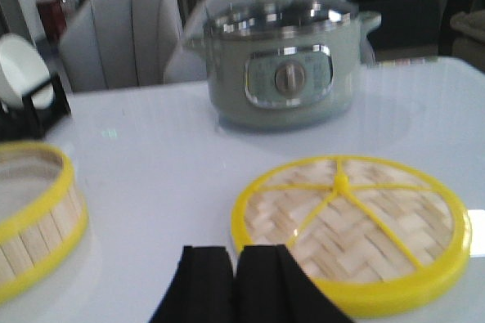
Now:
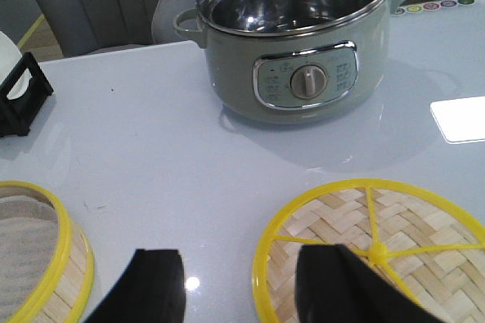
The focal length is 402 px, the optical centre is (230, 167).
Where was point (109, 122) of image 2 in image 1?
[116, 131]
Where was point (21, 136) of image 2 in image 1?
[37, 138]
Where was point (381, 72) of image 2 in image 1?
[354, 87]
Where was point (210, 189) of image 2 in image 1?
[201, 170]
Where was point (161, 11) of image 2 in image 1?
[173, 64]
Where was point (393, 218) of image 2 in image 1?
[359, 172]
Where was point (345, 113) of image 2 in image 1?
[325, 123]
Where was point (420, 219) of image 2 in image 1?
[382, 173]
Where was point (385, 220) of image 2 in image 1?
[351, 172]
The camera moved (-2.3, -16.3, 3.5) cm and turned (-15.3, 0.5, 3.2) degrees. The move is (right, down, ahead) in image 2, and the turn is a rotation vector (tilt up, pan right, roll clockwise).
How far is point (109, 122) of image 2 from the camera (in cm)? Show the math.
Match in image 1: (116, 131)
Lens distortion: small
Without the rotation = (116, 131) rotated by (15.3, -0.5, -3.2) degrees = (100, 24)
Parallax in y = 24 - 122 = -98 px
Pixels from centre = 24 - 167 = -143 px
Depth = (focal length × move down - pixels from centre × move ahead) / parallax = (402 × (-16.3) - (-143) × 3.5) / (-98) = (-6552.6 - (-500.5)) / (-98) = -6052.1 / (-98) = 61.8 cm
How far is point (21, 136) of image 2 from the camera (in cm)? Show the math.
Match in image 1: (37, 138)
Lens distortion: small
Without the rotation = (37, 138) rotated by (15.3, -0.5, -3.2) degrees = (18, 37)
Parallax in y = 37 - 136 = -99 px
Pixels from centre = 37 - 167 = -130 px
Depth = (focal length × move down - pixels from centre × move ahead) / parallax = (402 × (-16.3) - (-130) × 3.5) / (-99) = (-6552.6 - (-455)) / (-99) = -6097.6 / (-99) = 61.6 cm
